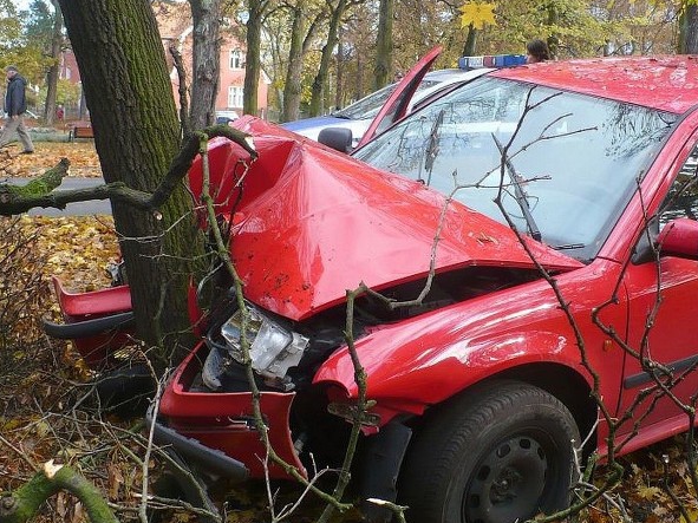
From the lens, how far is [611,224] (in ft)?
11.7

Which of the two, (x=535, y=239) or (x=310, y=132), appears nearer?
(x=535, y=239)

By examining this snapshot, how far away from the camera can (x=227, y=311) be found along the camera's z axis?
11.9 ft

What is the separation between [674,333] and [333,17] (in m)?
24.0

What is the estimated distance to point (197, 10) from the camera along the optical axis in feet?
52.3

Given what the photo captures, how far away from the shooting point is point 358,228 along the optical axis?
3365 mm

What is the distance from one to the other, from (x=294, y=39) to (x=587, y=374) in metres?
30.6

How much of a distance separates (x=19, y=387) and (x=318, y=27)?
1320 inches

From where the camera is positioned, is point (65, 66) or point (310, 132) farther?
point (65, 66)

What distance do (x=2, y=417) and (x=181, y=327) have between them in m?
0.94

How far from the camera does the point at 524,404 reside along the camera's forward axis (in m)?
3.23

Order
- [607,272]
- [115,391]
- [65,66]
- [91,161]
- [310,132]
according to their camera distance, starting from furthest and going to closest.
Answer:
[65,66]
[91,161]
[310,132]
[115,391]
[607,272]

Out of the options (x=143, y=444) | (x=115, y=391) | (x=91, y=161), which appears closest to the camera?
(x=143, y=444)

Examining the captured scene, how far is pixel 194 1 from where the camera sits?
52.6 ft

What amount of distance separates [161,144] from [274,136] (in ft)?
1.78

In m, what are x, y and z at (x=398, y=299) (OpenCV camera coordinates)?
(0.19, 0.15, 3.35)

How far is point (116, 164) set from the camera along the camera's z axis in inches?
158

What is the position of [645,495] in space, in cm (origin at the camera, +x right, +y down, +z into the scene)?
(132, 104, 390)

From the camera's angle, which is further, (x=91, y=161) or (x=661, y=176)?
(x=91, y=161)

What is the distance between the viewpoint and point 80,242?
8121mm

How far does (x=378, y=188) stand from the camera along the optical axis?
3.69 meters

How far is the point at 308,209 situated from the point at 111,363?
1524mm

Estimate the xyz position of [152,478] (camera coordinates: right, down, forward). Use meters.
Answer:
(-0.78, 0.86, 3.44)
